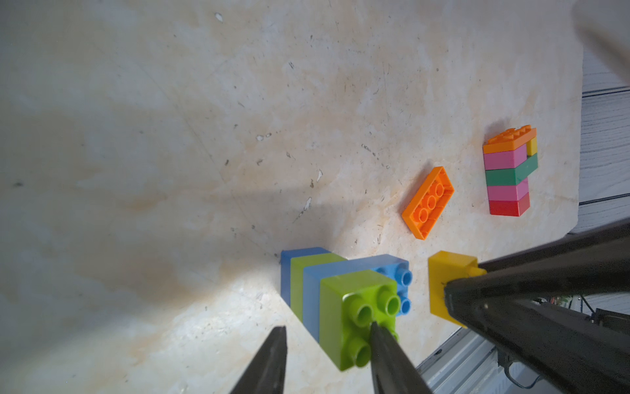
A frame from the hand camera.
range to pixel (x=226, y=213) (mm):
132
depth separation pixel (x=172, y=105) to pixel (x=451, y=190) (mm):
107
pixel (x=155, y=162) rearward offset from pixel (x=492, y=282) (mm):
23
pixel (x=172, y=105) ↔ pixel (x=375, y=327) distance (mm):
141
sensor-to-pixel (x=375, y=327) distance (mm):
89
